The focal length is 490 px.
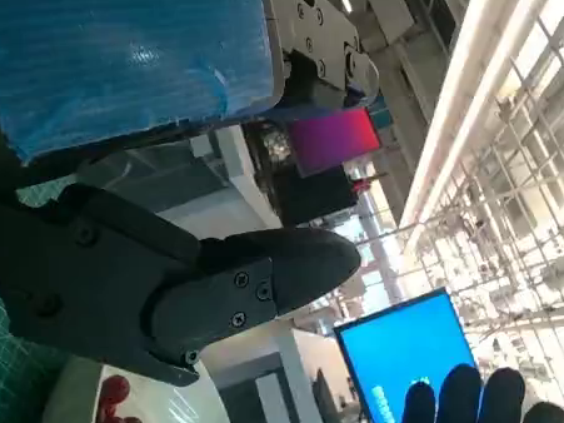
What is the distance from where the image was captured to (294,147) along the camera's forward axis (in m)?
2.29

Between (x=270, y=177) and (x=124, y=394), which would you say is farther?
(x=270, y=177)

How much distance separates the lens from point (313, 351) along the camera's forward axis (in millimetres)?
1652

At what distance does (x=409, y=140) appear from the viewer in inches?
213.90

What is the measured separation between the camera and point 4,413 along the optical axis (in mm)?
274

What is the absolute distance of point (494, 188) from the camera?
5116mm

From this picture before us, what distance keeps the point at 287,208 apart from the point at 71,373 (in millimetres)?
2110

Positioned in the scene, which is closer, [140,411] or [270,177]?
[140,411]

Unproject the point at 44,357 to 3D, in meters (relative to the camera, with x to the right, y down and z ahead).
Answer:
(-0.160, 0.098, 0.327)

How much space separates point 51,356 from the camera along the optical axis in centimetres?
33.6

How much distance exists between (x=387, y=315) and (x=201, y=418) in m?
1.14

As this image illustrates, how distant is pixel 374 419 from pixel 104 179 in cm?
133.4

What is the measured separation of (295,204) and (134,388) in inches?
78.85

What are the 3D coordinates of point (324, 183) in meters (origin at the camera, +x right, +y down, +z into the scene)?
(0.206, -0.136, 2.383)

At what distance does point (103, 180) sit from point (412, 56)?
13.300ft

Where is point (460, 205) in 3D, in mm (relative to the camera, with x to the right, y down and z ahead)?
(1994, -62, 5445)

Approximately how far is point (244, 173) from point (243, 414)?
2.646 ft

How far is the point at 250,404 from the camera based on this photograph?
1473mm

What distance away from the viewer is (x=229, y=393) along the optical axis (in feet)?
5.01

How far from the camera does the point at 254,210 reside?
2057mm
